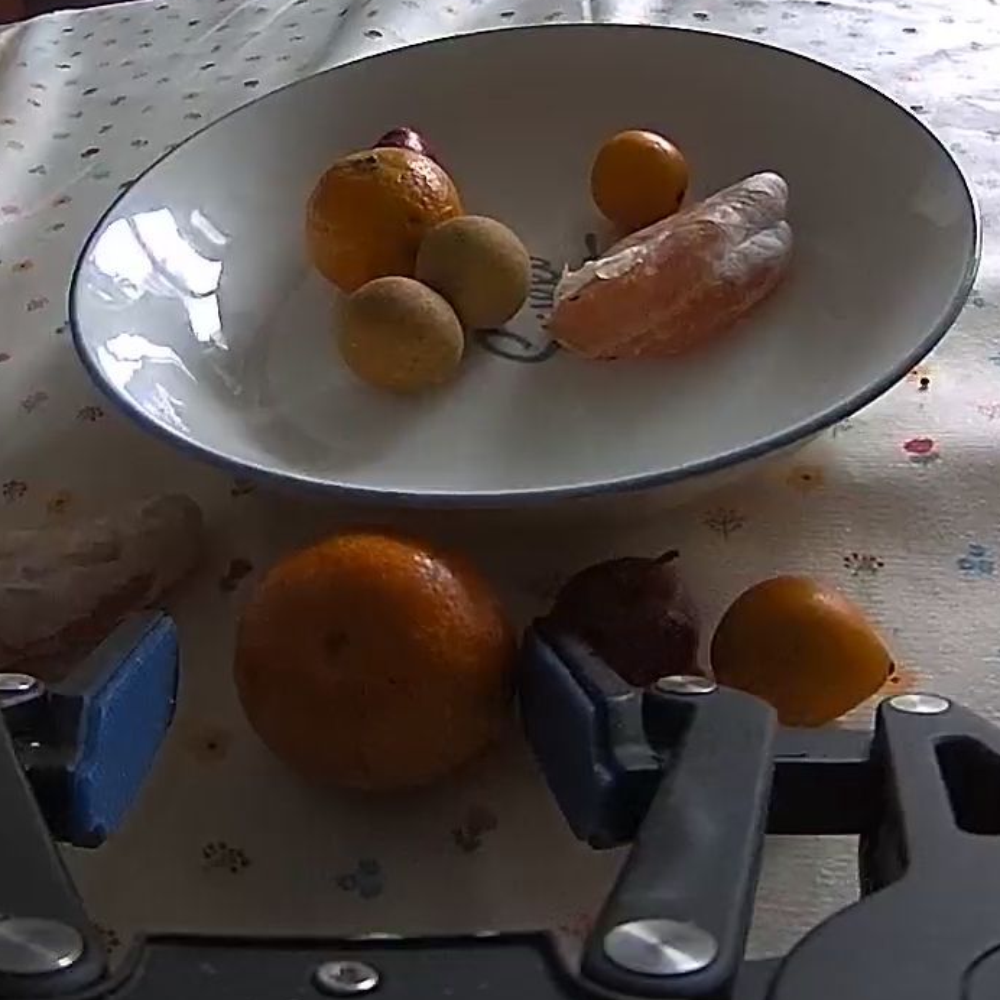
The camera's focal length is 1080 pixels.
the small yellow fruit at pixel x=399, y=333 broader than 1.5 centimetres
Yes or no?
yes
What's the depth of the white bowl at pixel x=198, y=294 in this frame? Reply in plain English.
In this image, the depth of the white bowl at pixel x=198, y=294 is roughly 26.5 centimetres.
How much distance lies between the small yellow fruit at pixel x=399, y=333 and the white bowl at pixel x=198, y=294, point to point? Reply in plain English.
The estimated distance from the white bowl at pixel x=198, y=294 to the small yellow fruit at pixel x=399, y=333 is 6.1 centimetres.
